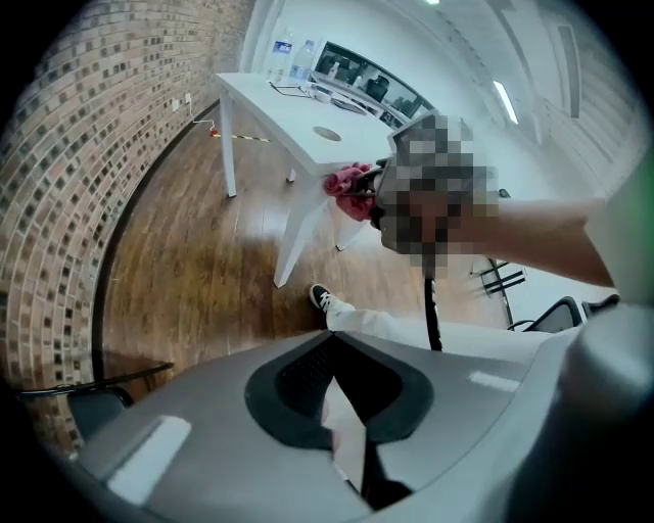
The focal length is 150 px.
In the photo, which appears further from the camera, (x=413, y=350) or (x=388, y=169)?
(x=388, y=169)

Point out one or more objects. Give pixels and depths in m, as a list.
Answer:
- cloth (355, 207): 0.259 m

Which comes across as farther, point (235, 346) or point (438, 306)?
point (438, 306)

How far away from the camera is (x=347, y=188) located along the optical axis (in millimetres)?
246

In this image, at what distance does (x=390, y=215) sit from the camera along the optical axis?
0.606 ft

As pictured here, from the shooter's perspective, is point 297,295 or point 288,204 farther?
point 288,204

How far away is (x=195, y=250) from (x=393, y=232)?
0.999 metres

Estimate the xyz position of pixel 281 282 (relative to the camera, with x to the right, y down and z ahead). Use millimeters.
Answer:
(-255, 131, 783)

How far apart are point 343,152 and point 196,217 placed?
102.4 cm

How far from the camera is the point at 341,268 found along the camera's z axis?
1045mm

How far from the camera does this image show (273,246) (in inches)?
36.26

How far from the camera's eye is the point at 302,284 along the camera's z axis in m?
0.894

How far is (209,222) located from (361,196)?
99.3cm

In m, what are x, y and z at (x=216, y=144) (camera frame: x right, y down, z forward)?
(-1.100, -1.088, 1.092)

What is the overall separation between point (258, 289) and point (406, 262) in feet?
4.029

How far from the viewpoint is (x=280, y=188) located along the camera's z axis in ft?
3.750

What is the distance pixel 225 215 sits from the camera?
0.876 m

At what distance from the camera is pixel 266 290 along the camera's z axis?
798mm
